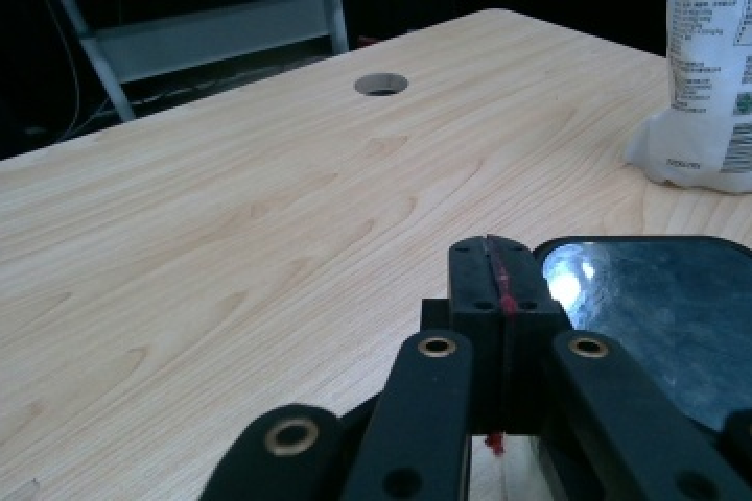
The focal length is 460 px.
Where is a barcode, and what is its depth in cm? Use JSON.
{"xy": [746, 145], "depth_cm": 27.3}
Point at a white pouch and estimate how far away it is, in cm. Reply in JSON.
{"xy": [746, 44], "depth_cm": 24.2}
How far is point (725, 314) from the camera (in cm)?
9.9
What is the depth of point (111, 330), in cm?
21.9
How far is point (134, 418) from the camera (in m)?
0.187
